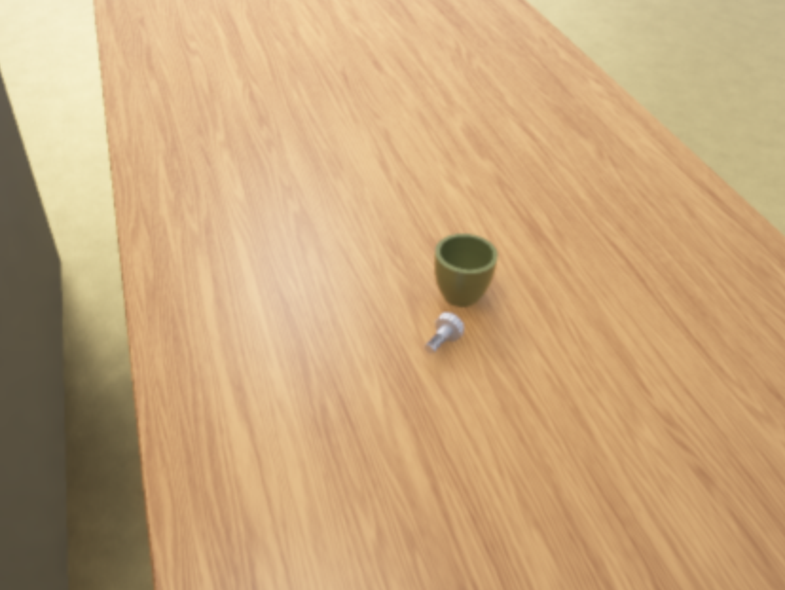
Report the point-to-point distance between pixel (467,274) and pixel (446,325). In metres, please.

0.05

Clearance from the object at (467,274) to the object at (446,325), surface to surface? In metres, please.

0.03

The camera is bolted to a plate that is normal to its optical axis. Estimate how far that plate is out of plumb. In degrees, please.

42

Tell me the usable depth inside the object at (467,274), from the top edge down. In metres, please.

0.05

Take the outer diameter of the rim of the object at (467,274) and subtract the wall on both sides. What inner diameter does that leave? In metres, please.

0.05

